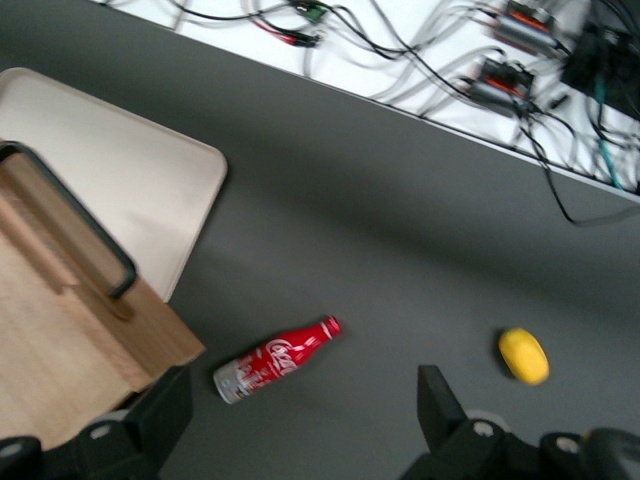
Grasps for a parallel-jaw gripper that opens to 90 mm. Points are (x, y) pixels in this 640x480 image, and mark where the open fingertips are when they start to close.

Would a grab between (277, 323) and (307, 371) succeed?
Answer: Yes

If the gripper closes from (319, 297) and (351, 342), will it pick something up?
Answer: No

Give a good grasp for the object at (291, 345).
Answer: [[269, 332], [292, 375]]

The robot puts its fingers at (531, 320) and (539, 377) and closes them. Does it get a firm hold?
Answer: No

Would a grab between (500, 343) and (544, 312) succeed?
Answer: No

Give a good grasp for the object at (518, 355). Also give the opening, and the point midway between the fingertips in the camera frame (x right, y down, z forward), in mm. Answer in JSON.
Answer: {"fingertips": [[513, 326], [524, 383]], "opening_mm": 87, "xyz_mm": [296, 174, 583]}

